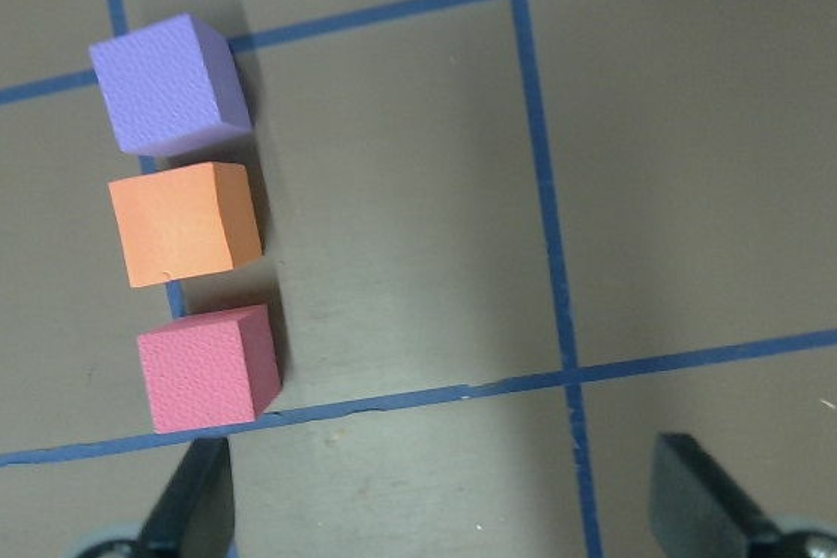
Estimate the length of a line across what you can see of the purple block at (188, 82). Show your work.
Actual span ≈ 7.9 cm
Edges: (108, 107), (235, 68)
Span in the image = √((235 − 108)² + (107 − 68)²) = 133 px
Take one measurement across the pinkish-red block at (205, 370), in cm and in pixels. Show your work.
Actual span ≈ 7.7 cm
Edges: (145, 382), (274, 358)
Span in the image = √((274 − 145)² + (382 − 358)²) = 131 px
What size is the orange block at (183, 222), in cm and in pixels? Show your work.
Actual span ≈ 8.0 cm
Edges: (120, 235), (253, 209)
Span in the image = √((253 − 120)² + (235 − 209)²) = 136 px
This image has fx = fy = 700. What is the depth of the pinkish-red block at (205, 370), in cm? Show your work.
Depth = focal length × actual span ÷ span in the image = 700 × 7.7 ÷ 131 = 41.1 cm
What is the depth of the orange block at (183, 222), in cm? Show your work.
Depth = focal length × actual span ÷ span in the image = 700 × 8.0 ÷ 136 = 41.2 cm
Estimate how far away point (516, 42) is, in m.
0.41
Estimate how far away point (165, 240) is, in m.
0.39
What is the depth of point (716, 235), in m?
0.42
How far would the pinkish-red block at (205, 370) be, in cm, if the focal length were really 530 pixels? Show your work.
Depth = focal length × actual span ÷ span in the image = 530 × 7.7 ÷ 131 = 31.2 cm
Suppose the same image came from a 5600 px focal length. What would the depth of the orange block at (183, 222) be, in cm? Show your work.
Depth = focal length × actual span ÷ span in the image = 5600 × 8.0 ÷ 136 = 329.4 cm
